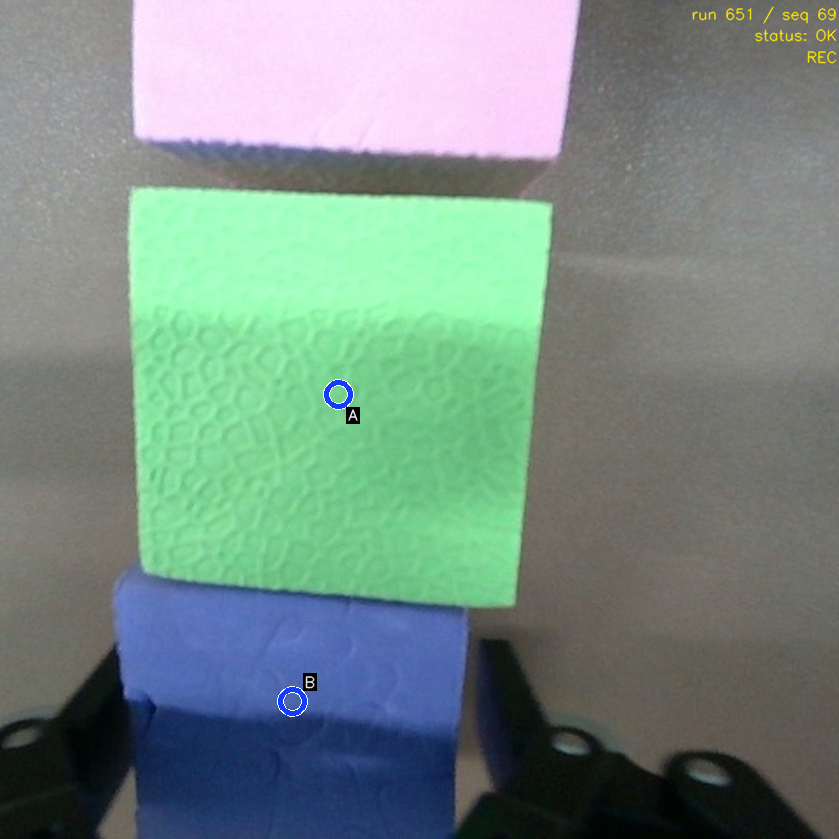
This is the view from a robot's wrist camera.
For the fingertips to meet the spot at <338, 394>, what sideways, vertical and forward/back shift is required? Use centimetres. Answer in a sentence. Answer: In the end effector's own frame, reaching the spot at <338, 394> takes a move of 0.7 cm right, 7.2 cm up and 5.8 cm back.
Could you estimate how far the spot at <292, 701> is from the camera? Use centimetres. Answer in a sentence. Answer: Along the camera's viewing axis, the spot at <292, 701> is 11.2 cm out.
